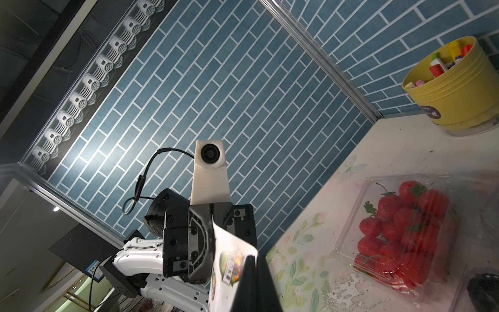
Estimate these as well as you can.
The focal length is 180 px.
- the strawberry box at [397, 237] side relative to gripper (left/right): right
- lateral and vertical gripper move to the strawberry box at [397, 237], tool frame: right 259 mm / down 166 mm
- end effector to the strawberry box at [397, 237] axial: 164 mm
